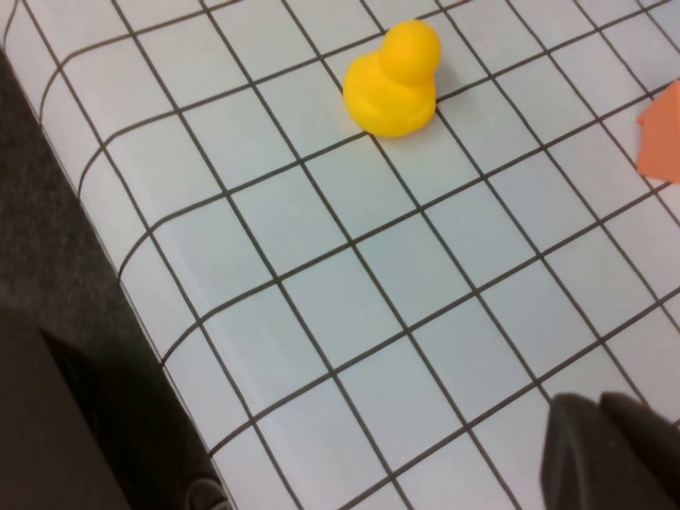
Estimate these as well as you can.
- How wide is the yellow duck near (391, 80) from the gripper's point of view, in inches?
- 1.8in
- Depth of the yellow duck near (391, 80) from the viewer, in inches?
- 12.0in
